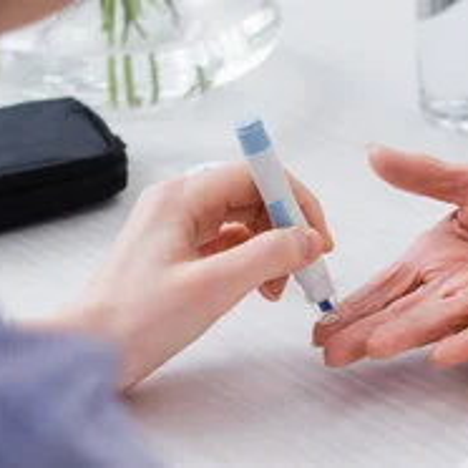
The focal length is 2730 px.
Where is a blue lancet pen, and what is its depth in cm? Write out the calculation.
Pixel: (283, 207)
Opposite edges: (245, 122), (330, 313)
Size in the image = √((330 − 245)² + (313 − 122)²) = 209 px
Actual size ≈ 10.2 cm
Depth = focal length × actual size / size in the image = 2730 × 10.2 / 209 = 133.2 cm
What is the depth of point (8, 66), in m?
1.539
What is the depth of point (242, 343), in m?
1.323
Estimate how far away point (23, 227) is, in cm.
142.6
